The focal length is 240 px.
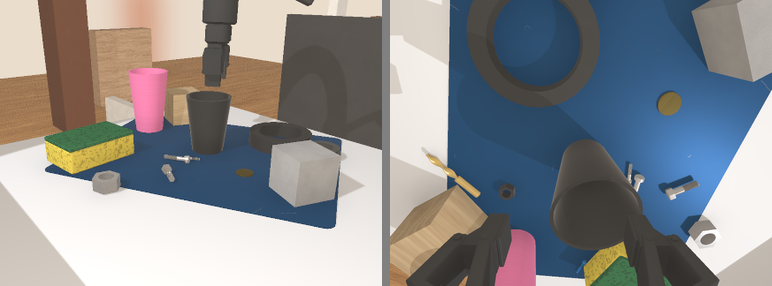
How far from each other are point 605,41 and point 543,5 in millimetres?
61

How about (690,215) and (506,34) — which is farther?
(690,215)

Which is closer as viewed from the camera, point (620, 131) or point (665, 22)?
point (665, 22)

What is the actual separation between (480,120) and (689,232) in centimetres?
30.0

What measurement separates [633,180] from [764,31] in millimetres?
180

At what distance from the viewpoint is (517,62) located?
8.45 inches

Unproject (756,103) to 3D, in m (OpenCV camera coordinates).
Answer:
(0.188, -0.042, 0.252)

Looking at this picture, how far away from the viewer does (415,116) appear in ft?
0.75

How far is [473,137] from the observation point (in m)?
0.24

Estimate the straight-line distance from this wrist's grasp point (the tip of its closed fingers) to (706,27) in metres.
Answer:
0.20

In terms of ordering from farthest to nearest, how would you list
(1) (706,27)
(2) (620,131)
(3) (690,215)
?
1. (3) (690,215)
2. (2) (620,131)
3. (1) (706,27)

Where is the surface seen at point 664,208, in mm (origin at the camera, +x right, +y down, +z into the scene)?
(107, 84, 303)

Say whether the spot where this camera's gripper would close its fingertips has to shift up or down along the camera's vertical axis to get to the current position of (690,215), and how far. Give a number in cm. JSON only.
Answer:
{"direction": "down", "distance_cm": 3.9}

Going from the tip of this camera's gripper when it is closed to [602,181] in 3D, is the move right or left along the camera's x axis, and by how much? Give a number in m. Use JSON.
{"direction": "right", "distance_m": 0.032}

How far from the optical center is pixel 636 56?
22.2cm

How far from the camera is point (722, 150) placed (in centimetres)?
27.3

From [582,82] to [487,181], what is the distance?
156 millimetres

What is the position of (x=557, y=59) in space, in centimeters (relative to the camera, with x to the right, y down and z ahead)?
(-2.2, -7.7, 21.7)

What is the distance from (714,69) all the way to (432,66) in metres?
0.26

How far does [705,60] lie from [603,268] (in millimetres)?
263

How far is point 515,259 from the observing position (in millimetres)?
253

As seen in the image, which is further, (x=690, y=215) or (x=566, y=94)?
(x=690, y=215)

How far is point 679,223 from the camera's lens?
0.32 meters

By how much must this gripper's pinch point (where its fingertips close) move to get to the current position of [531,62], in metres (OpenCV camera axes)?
(-0.036, -0.131, 0.057)

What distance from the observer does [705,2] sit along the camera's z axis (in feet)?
0.68

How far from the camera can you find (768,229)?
0.34m

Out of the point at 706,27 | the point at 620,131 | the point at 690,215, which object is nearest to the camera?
the point at 706,27
